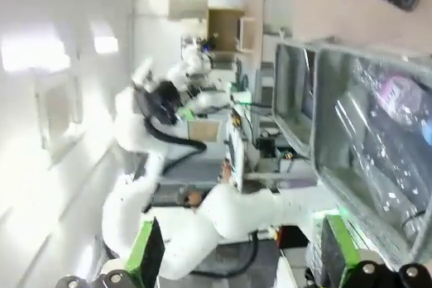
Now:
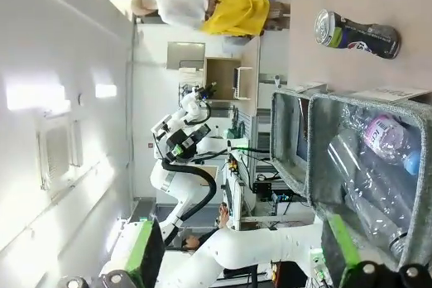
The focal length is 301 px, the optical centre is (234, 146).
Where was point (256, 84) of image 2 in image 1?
[261, 35]
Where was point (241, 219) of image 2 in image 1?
[244, 176]
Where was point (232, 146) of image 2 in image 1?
[234, 100]
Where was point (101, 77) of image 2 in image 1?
[101, 31]
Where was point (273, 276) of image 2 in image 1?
[275, 236]
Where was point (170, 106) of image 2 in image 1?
[172, 59]
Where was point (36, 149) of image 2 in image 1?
[35, 109]
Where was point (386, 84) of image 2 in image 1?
[402, 39]
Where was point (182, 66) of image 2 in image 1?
[184, 18]
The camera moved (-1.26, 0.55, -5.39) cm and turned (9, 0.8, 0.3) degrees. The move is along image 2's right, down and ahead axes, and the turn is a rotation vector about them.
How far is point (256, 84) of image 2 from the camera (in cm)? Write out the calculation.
In image 1: (261, 35)
Lens distortion: too large to triangulate
Depth ≈ 216.1 cm
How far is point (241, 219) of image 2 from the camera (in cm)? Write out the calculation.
In image 1: (244, 176)
Lens distortion: small
Corrected for the turn = (244, 176) rotated by (-9, -0.8, -0.3) degrees = (240, 225)
Parallax in y = 225 - 219 = 6 px, too small to triangulate
Depth ≈ 241.9 cm
